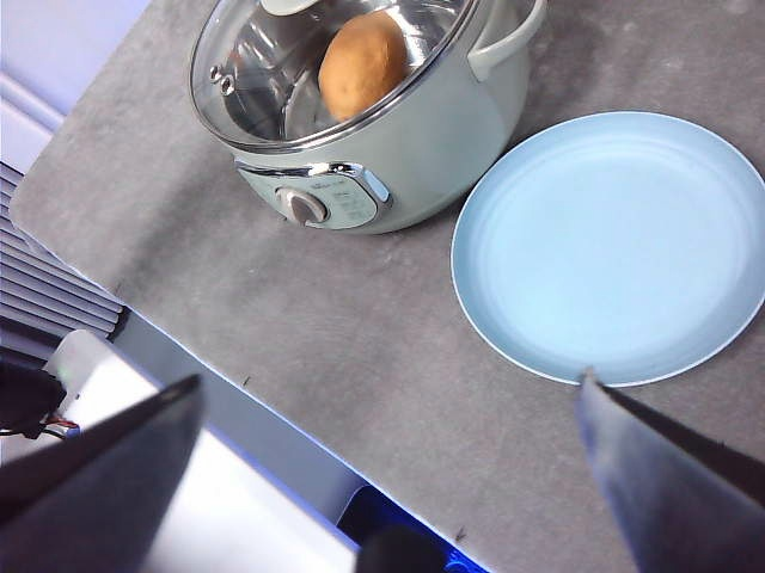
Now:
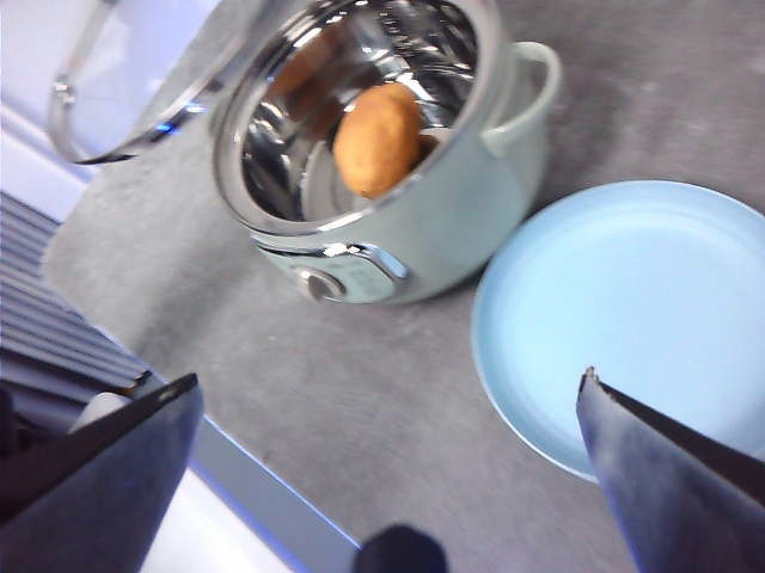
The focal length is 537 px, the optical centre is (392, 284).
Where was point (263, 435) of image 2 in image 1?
[243, 362]
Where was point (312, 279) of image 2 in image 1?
[295, 201]
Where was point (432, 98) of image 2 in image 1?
[418, 32]
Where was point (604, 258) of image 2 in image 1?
[579, 187]
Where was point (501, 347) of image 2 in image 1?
[478, 272]
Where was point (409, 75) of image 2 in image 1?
[396, 9]
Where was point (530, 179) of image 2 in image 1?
[511, 108]
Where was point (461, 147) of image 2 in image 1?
[448, 64]
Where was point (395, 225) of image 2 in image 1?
[380, 141]
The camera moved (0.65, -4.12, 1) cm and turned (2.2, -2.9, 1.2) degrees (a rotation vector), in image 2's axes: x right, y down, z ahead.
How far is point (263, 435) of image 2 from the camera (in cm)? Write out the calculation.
In image 1: (243, 362)
Lens distortion: small
With the camera's turn undone = (243, 362) rotated by (-2.2, 2.9, -1.2) degrees = (273, 385)
Shift in y = 385 − 435 = -50 px
Pixels from centre = 385 − 284 = 101 px
Depth = (focal length × move down − pixels from centre × move ahead) / shift = (537 × (-4.12) − 101 × 1) / (-50) = (-2212.44 − 101) / (-50) = -2313.44 / (-50) = 46.3 cm
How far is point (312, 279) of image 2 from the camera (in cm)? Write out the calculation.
In image 1: (295, 201)
Lens distortion: small
With the camera's turn undone = (295, 201) rotated by (-2.2, 2.9, -1.2) degrees = (322, 224)
Shift in y = 224 − 279 = -55 px
Pixels from centre = 224 − 284 = -60 px
Depth = (focal length × move down − pixels from centre × move ahead) / shift = (537 × (-4.12) − (-60) × 1) / (-55) = (-2212.44 − (-60)) / (-55) = -2152.44 / (-55) = 39.1 cm
